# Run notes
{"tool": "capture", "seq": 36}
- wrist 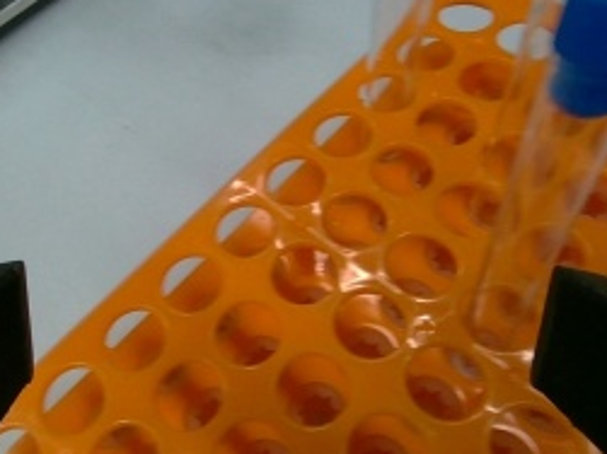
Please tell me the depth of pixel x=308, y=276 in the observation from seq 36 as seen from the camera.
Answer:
Roughly 5.9in
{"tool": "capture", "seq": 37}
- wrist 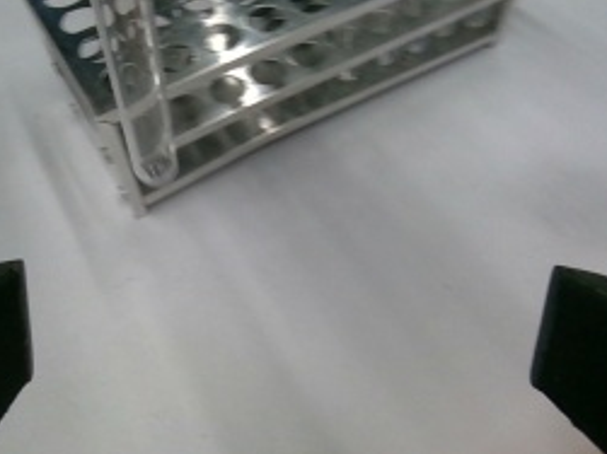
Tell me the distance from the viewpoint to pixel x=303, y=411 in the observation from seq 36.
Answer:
Roughly 5.2in
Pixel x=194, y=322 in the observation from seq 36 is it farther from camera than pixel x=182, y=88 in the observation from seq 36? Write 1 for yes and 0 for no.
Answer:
0
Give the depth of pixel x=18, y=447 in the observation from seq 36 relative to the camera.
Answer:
Roughly 5.0in
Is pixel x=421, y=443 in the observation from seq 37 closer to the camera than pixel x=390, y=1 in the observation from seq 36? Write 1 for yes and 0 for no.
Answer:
0
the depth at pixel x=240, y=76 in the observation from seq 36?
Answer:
Roughly 10.0in
